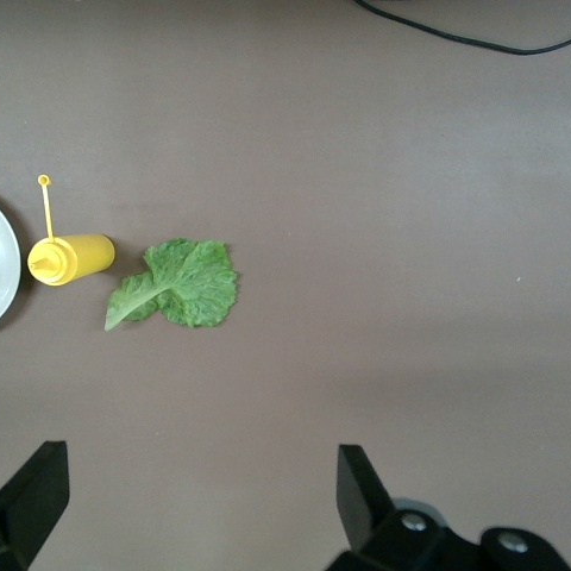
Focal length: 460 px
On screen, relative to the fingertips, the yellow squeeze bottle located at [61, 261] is higher.
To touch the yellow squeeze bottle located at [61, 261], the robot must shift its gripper 6 in left, 2 in up and 11 in forward.
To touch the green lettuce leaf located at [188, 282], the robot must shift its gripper 2 in left, 1 in up and 16 in forward.
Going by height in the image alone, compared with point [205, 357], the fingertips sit lower.
